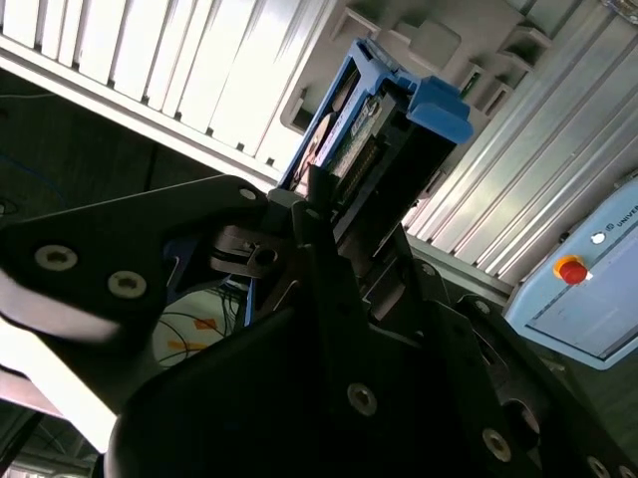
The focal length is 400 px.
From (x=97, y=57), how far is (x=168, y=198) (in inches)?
17.10

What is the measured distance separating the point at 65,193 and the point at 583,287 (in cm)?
159.1

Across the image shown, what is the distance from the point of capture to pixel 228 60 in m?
0.426

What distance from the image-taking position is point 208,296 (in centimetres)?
148.2

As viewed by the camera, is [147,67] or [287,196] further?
[147,67]

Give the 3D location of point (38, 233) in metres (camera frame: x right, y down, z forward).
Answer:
(-0.051, -0.001, 0.071)

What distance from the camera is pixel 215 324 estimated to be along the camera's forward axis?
154.2 cm

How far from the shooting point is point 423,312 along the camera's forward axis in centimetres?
10.4

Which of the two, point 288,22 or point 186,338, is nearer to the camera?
point 288,22

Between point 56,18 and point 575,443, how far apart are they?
53.8 centimetres

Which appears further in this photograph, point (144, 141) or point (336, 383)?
point (144, 141)

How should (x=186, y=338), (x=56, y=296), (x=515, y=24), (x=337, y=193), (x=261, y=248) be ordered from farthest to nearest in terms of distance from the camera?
(x=186, y=338) > (x=515, y=24) > (x=337, y=193) > (x=261, y=248) > (x=56, y=296)

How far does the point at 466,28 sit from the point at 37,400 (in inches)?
17.61

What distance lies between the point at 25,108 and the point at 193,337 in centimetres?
99.6

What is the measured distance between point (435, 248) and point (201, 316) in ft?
3.936

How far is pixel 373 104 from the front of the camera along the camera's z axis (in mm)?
146

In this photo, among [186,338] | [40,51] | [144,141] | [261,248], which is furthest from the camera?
[186,338]

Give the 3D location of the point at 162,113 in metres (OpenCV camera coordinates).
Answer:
(-0.182, -0.145, 0.461)

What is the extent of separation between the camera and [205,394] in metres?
0.062

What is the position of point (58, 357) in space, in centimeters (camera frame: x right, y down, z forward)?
(-4.3, 2.0, 6.5)

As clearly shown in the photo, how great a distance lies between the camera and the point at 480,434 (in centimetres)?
7.0

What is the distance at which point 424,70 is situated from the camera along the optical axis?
16.37 inches

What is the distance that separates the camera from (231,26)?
40.8cm
